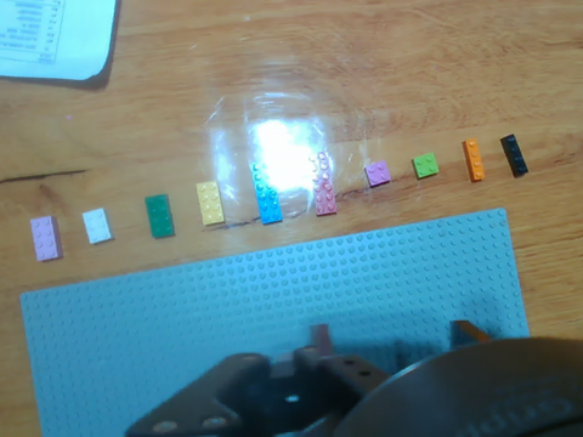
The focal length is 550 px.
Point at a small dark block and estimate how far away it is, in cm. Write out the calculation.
Pixel: (510, 146)
Edge pixels: (506, 136), (522, 175)
Apparent size = √((522 − 506)² + (175 − 136)²) = 42 px
Real size ≈ 3.3 cm
Depth = focal length × real size / apparent size = 550 × 3.3 / 42 = 43.2 cm
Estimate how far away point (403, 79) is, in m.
0.437
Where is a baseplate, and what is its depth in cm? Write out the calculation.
Pixel: (132, 331)
Edge pixels: (33, 371), (518, 285)
Apparent size = √((518 − 33)² + (371 − 285)²) = 493 px
Real size ≈ 37.8 cm
Depth = focal length × real size / apparent size = 550 × 37.8 / 493 = 42.2 cm
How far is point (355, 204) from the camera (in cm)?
43.4
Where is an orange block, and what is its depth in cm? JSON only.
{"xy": [470, 145], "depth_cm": 42.7}
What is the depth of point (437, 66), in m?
0.437
